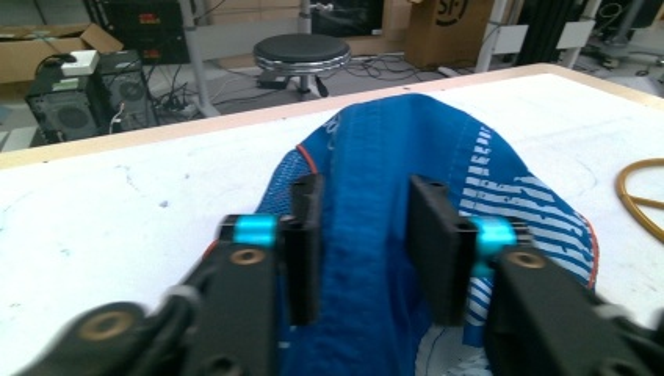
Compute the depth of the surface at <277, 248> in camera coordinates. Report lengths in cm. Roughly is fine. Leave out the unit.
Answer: 8
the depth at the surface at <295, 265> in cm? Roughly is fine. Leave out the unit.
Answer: 8
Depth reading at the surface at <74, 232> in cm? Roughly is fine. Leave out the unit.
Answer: 21
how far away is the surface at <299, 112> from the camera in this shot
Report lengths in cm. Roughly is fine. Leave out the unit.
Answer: 38
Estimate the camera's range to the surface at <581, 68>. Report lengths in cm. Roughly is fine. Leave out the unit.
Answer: 254
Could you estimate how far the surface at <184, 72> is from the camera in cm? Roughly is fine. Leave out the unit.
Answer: 230
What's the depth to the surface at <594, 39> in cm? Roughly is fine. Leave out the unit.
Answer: 286
